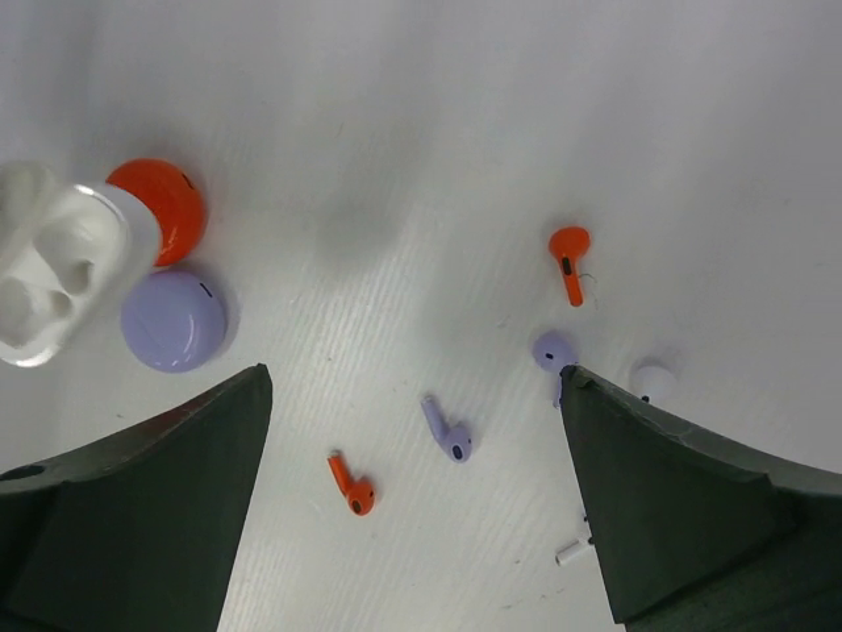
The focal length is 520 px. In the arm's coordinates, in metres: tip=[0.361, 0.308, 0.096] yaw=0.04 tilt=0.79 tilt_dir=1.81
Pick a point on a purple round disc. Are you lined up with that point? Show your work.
Purple round disc: pixel (174, 323)
Where the gripper would land, going straight down: (451, 333)
Gap right in the image ≈ -0.124 m
Gap up in the image ≈ 0.004 m
Image right, in the arm's axes = (cos(yaw), sin(yaw)) = (cos(0.04), sin(0.04)) = (0.999, 0.040)
Image up, in the arm's axes = (-sin(yaw), cos(yaw)) = (-0.040, 0.999)
Move = gap right × image right + gap up × image up = -0.124 × (0.999, 0.040) + 0.004 × (-0.040, 0.999) = (-0.124, -0.001) m
Goal = tip + move = (0.361, 0.308) + (-0.124, -0.001) = (0.237, 0.307) m
Distance to move = √((-0.124)² + (-0.001)²) = 0.124 m
Lined up (within 0.02 m)? 0.124 ≥ 0.02, so no
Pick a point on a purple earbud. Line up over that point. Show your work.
Purple earbud: pixel (454, 440)
Where the gripper would land, going straight down: (451, 333)
Gap right in the image ≈ 0.003 m
Gap up in the image ≈ -0.045 m
Image right, in the arm's axes = (cos(yaw), sin(yaw)) = (cos(0.04), sin(0.04)) = (0.999, 0.040)
Image up, in the arm's axes = (-sin(yaw), cos(yaw)) = (-0.040, 0.999)
Move = gap right × image right + gap up × image up = 0.003 × (0.999, 0.040) + (-0.045) × (-0.040, 0.999) = (0.005, -0.045) m
Goal = tip + move = (0.361, 0.308) + (0.005, -0.045) = (0.366, 0.263) m
Distance to move = √(0.005² + (-0.045)²) = 0.045 m
Lined up before the move (within 0.02 m)? 0.045 ≥ 0.02, so no
